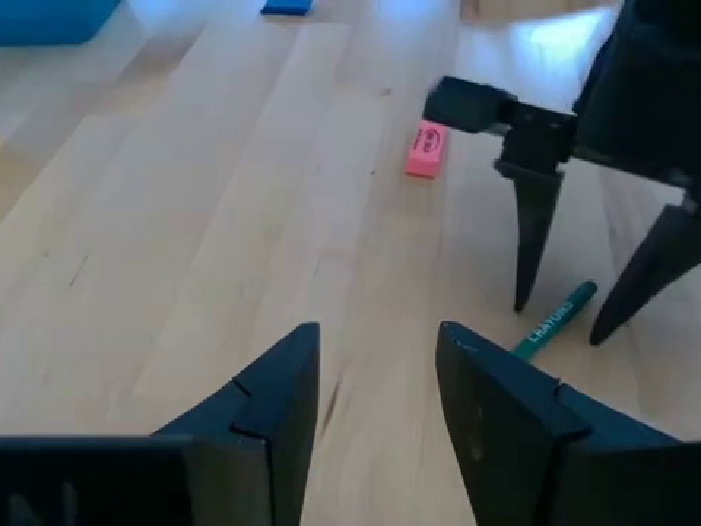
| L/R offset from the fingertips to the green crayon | 10.2 cm right |
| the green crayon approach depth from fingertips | 12.0 cm |
